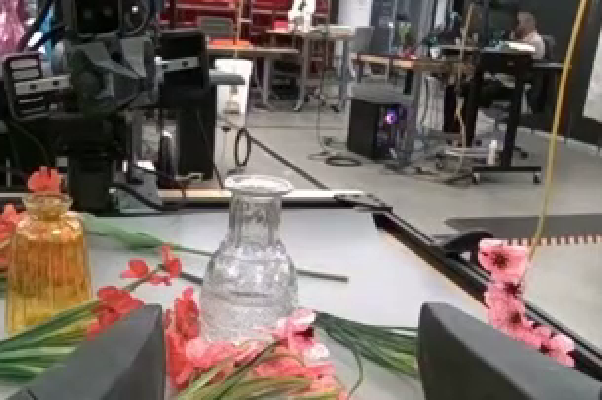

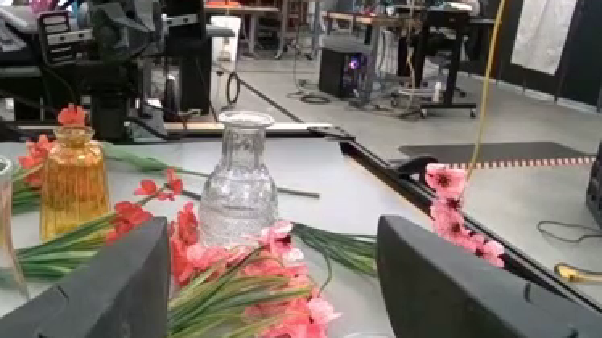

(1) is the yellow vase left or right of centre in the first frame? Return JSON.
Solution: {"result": "left"}
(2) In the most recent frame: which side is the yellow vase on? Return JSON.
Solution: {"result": "left"}
